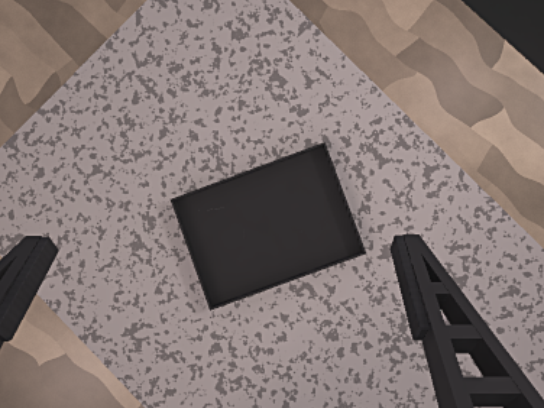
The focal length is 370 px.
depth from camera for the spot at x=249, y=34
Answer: 39.8 cm
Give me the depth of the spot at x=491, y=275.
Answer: 37.9 cm
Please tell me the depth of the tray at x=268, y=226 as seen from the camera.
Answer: 39.0 cm
